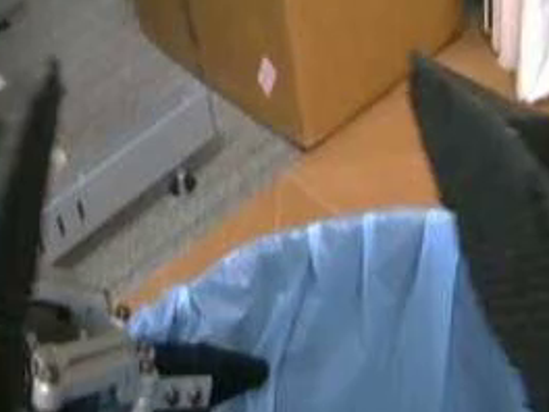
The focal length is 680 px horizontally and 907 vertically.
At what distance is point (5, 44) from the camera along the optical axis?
1.403 meters

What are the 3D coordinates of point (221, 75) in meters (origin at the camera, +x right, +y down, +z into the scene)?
(-0.087, -0.158, 1.076)

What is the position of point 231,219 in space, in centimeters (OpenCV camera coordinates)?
(-6.0, 1.2, 90.8)

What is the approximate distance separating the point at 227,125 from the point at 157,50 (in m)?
0.277

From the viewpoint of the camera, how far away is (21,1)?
1538 mm

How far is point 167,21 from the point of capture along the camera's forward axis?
115.6 centimetres

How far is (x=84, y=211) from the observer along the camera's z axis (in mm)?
852

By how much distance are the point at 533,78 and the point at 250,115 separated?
1.284 feet

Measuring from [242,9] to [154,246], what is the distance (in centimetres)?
28.1

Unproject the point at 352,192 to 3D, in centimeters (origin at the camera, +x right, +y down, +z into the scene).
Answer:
(9.8, -1.6, 90.9)

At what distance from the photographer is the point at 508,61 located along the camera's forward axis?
3.270ft

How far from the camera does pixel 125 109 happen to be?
1.133m

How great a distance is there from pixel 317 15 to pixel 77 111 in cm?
48.4

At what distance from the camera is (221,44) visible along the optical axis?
3.396ft

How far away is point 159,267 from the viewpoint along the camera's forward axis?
0.871 metres

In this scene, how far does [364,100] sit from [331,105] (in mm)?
65

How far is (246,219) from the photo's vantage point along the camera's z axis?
0.905m
